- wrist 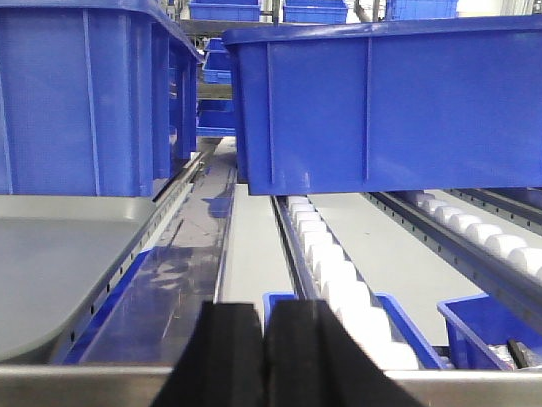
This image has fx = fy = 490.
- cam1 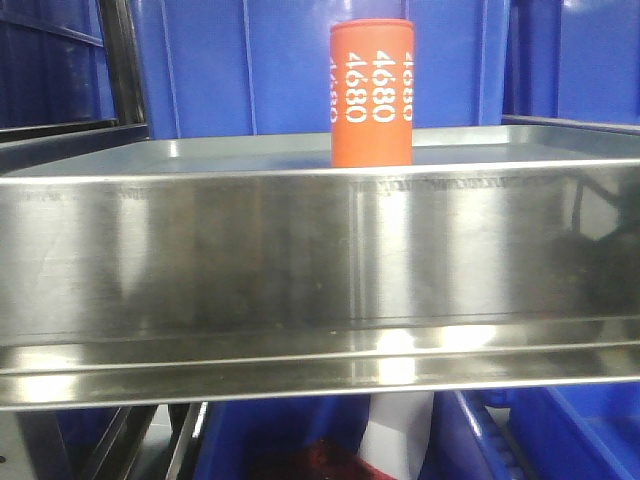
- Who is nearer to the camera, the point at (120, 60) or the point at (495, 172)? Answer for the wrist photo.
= point at (120, 60)
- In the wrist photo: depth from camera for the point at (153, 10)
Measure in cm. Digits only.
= 40
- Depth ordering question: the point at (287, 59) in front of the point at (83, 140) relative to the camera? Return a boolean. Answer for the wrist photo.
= False
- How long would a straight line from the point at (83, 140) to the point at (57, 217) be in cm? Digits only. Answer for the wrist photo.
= 6
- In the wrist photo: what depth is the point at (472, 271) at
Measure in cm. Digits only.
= 40
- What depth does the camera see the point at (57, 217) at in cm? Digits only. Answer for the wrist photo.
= 38
